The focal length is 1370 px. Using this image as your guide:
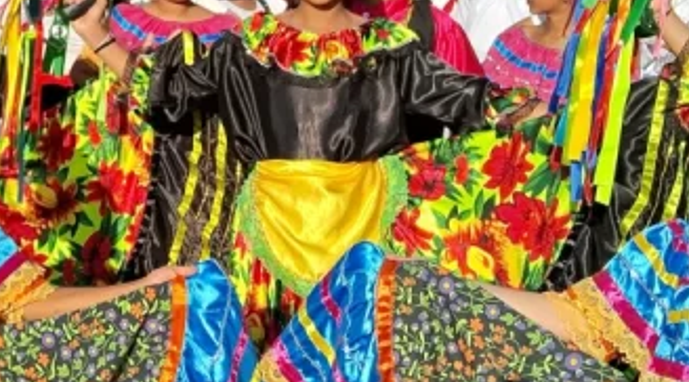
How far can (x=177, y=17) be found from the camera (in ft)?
19.4

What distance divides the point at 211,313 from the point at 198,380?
0.55 feet

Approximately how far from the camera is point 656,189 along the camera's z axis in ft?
14.8

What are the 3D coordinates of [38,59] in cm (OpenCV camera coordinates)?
(-102, -44, 451)

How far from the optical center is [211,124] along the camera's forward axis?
4421 mm

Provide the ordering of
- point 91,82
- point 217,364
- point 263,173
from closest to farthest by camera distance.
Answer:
1. point 217,364
2. point 263,173
3. point 91,82

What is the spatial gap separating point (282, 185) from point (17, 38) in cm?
109

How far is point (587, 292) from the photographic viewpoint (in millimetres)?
3156

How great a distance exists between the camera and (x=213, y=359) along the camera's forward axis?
3.33 meters

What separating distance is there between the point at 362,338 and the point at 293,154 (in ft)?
3.49

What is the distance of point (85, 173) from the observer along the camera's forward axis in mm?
4878

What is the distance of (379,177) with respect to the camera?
13.8 ft

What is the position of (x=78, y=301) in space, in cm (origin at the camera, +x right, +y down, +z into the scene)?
(-65, 27, 328)

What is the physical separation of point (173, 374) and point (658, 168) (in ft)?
6.24

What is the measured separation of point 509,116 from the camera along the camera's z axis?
421 cm

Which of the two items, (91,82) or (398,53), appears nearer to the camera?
(398,53)

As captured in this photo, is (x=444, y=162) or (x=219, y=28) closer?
(x=444, y=162)

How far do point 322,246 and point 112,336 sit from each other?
0.97m

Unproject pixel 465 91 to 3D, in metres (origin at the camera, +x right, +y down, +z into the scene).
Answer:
(0.36, -0.30, 4.16)

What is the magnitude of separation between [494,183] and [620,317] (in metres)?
1.25

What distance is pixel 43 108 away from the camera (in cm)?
482

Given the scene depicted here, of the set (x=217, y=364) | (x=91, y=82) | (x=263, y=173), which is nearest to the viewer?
(x=217, y=364)
